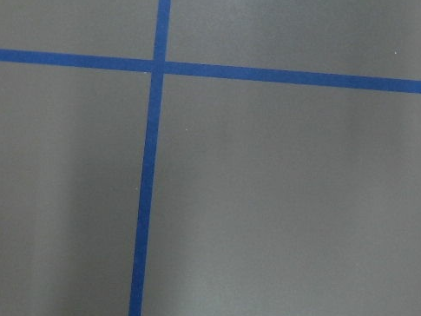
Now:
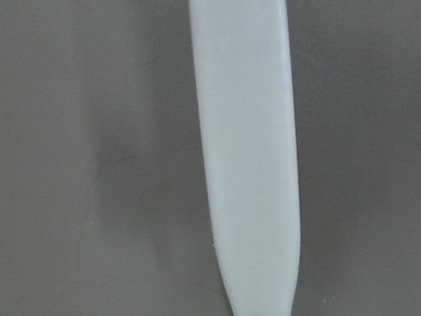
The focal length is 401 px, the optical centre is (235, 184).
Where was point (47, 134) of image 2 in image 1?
out of view
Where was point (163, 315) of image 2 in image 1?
out of view
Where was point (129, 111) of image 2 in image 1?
out of view
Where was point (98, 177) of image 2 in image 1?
out of view
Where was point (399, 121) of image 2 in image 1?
[13, 262]
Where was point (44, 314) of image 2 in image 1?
out of view
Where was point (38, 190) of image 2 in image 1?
out of view
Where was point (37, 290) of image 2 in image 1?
out of view
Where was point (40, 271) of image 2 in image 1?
out of view
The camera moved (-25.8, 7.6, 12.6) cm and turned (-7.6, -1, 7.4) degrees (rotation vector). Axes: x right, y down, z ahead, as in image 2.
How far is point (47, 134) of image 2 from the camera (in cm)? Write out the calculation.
In image 1: out of view, so can't triangulate
Depth by eye ≈ 22.6 cm
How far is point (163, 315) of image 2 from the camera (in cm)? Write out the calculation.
In image 1: out of view, so can't triangulate
Depth by eye ≈ 23.8 cm
